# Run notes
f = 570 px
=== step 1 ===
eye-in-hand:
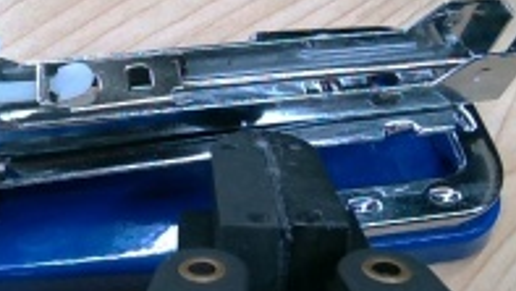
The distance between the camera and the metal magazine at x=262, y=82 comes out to 10.8 centimeters.
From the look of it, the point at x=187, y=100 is 10.1 centimeters from the camera.
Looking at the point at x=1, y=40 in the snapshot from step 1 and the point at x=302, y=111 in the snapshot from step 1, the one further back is the point at x=1, y=40 in the snapshot from step 1.
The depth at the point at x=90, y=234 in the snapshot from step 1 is 10.4 centimeters.
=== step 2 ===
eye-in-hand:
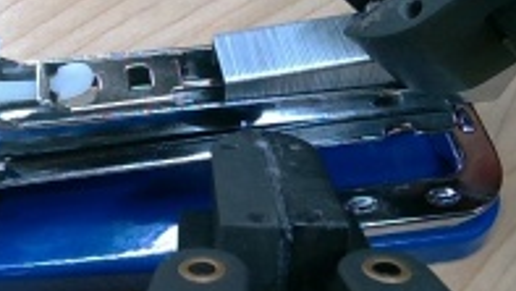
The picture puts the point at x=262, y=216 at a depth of 6.3 centimeters.
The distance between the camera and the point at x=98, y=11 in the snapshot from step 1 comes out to 15.6 centimeters.
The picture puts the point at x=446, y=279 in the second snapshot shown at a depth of 12.4 centimeters.
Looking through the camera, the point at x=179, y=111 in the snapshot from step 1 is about 9.9 centimeters away.
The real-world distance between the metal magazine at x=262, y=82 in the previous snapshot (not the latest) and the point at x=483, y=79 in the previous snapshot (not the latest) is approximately 4.4 centimeters.
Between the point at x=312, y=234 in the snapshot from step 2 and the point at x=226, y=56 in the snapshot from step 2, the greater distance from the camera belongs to the point at x=226, y=56 in the snapshot from step 2.
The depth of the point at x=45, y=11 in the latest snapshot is 15.2 centimeters.
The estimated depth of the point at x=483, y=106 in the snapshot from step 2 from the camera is 15.9 centimeters.
